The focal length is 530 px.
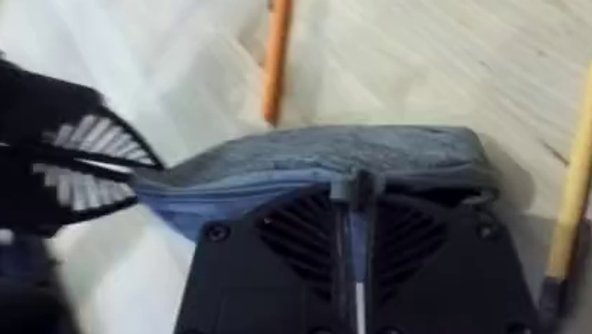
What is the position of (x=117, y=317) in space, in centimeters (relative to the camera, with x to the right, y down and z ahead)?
(-14.8, 12.5, 46.4)

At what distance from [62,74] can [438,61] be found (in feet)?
1.440

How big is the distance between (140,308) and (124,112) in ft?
0.584

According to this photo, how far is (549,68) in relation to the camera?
26.1 cm

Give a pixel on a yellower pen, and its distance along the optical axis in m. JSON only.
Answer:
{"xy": [579, 159], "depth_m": 0.240}

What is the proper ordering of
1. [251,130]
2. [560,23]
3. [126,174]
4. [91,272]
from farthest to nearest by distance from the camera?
[91,272] > [251,130] > [126,174] > [560,23]

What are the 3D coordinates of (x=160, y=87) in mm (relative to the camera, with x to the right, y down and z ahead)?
(-117, -70, 474)

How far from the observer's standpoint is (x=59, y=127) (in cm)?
30.9

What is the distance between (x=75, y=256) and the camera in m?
0.518

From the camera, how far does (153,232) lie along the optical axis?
45.1cm

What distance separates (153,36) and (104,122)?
196 mm

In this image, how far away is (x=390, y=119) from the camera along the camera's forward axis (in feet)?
1.050

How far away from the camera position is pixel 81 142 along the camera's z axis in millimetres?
316

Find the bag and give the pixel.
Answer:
(302,165)

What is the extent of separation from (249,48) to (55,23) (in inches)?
12.67

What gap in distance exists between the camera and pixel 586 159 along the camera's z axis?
0.239 m

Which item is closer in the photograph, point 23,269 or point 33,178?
point 33,178

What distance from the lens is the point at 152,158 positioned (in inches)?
13.39

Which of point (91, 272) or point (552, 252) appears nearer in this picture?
point (552, 252)
